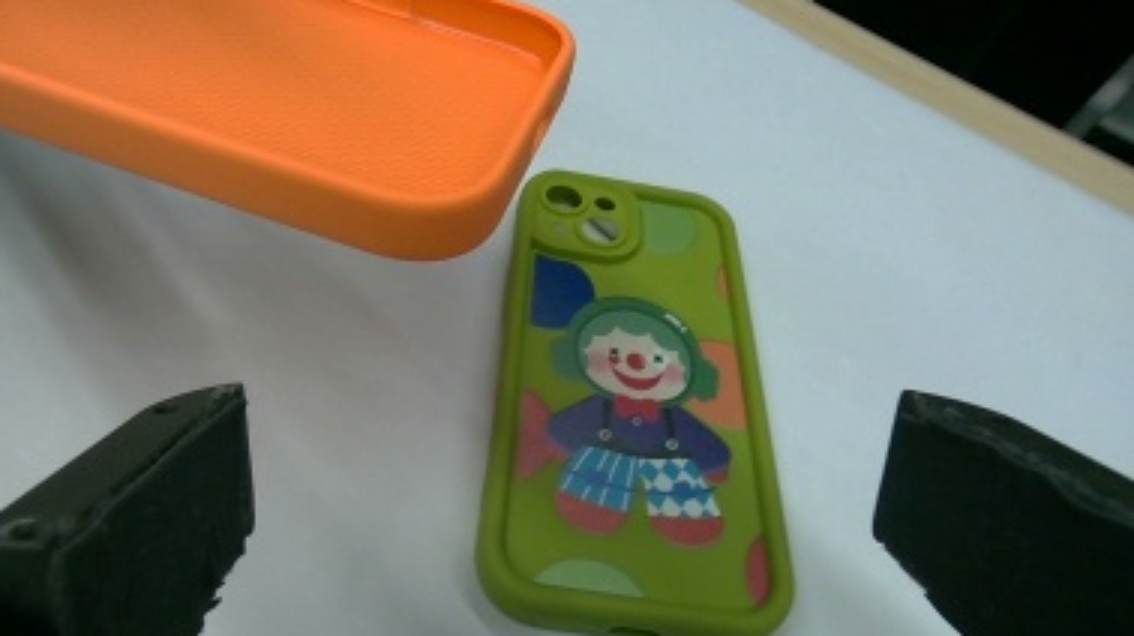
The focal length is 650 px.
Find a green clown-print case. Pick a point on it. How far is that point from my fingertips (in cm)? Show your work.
Where the fingertips would meet: pixel (549, 395), depth: about 11.2 cm
Green clown-print case: pixel (631, 547), depth: about 15.4 cm
Ahead = object depth - fingertip depth = 15.4 - 11.2 = 4.2 cm
Right of the fingertips: about 2.3 cm
Down from the fingertips: about 3.8 cm
Total distance = sqrt(ahead^2 + right^2 + down^2) = sqrt(4.2^2 + 2.3^2 + 3.8^2) = 6.1 cm
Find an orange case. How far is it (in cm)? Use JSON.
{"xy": [346, 112], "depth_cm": 12.2}
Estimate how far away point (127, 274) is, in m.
0.20
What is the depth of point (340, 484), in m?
0.17
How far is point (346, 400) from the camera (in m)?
0.18
